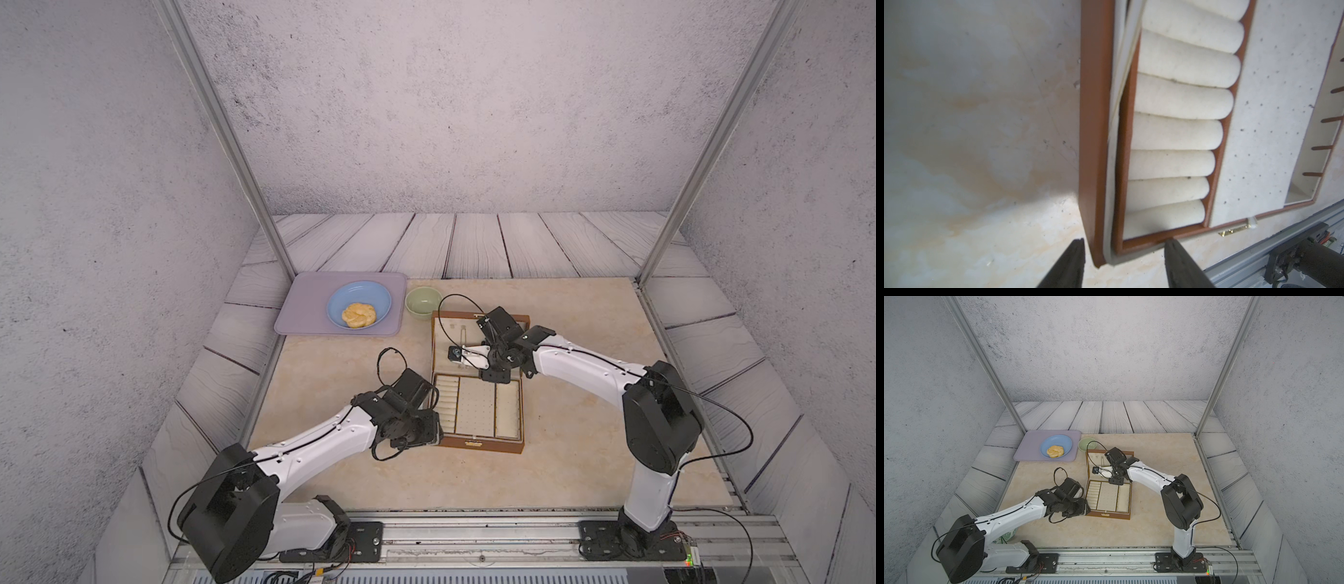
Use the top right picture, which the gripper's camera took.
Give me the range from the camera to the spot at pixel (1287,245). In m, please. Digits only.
0.295
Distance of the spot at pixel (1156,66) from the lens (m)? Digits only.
0.071
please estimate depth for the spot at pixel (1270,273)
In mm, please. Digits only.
293
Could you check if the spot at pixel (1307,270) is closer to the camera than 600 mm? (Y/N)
Y
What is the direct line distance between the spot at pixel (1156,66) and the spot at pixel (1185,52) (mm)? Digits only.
16
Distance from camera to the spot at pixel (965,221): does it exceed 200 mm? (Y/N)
N
